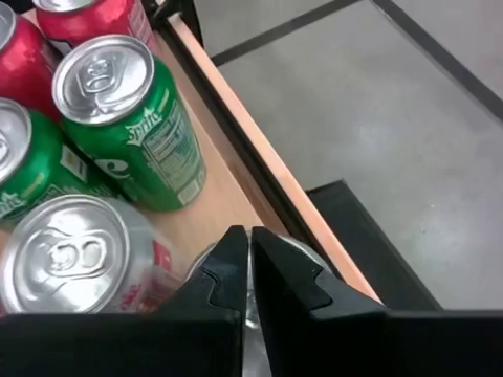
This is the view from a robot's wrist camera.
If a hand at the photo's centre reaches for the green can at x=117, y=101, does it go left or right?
left
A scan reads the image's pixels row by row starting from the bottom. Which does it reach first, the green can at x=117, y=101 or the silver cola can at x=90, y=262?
the silver cola can
